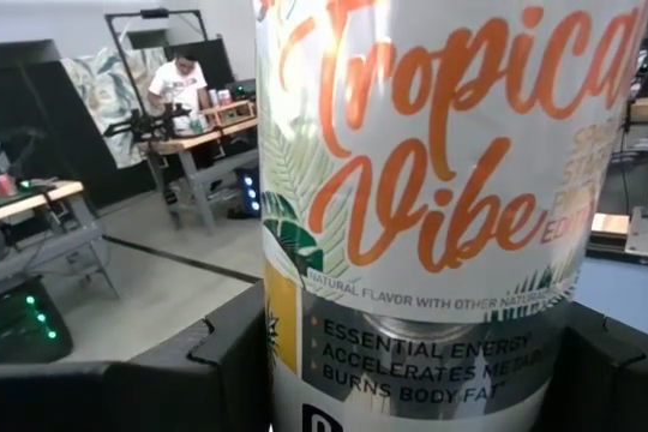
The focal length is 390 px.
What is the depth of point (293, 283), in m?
0.063
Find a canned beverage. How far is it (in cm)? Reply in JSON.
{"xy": [441, 103], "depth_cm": 4.9}
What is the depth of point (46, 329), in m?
2.007
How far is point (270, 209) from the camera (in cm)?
6.4
